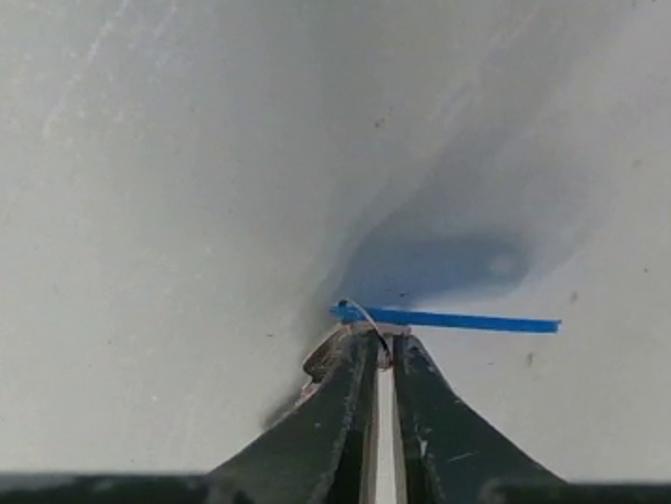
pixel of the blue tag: column 457, row 322
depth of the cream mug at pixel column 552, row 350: cream mug not visible
